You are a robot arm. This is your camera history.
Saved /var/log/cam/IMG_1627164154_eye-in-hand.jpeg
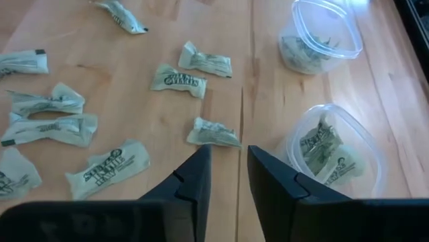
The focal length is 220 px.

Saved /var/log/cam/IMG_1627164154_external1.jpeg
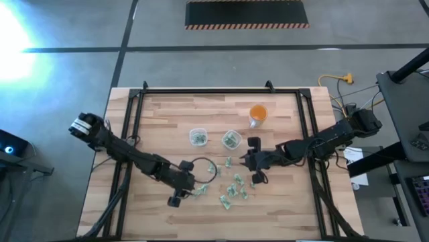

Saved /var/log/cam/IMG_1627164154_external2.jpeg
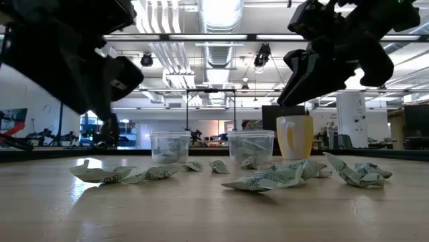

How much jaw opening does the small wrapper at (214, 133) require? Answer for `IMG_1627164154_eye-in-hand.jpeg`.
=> 21 mm
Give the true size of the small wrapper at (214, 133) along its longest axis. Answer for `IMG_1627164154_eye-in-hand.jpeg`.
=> 46 mm
